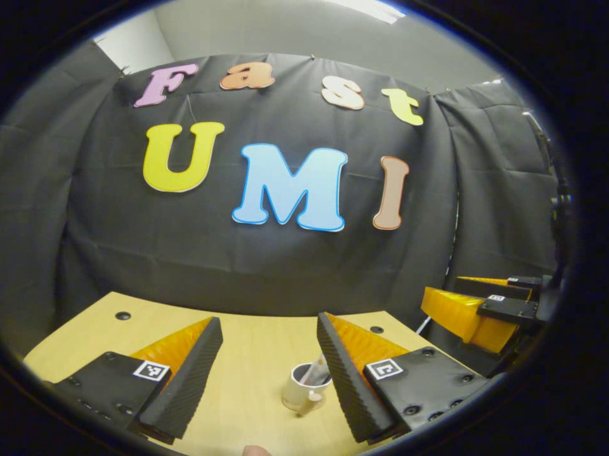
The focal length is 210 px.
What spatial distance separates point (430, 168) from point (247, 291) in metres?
0.885

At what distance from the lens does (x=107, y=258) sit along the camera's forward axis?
0.468 m

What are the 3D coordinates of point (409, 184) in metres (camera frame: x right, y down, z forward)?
(0.405, -0.184, 0.685)

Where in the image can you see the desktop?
(252, 354)

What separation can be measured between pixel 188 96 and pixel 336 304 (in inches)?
39.31

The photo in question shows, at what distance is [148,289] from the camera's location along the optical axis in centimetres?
51.9

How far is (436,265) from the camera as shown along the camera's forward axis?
762 mm

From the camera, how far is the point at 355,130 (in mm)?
617

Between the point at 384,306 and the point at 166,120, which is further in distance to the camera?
the point at 384,306

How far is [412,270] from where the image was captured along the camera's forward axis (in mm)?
728

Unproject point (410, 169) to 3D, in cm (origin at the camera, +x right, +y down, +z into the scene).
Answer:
(42.0, -25.3, 68.0)

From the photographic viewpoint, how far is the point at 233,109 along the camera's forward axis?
0.524m

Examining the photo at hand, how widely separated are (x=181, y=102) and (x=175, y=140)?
7.07 inches

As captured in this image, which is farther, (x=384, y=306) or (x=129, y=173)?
(x=384, y=306)

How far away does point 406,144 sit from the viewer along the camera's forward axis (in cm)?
66.9

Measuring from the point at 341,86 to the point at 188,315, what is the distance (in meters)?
1.099

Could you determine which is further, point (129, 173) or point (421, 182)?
point (421, 182)

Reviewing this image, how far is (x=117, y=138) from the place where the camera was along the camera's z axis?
43.0 centimetres
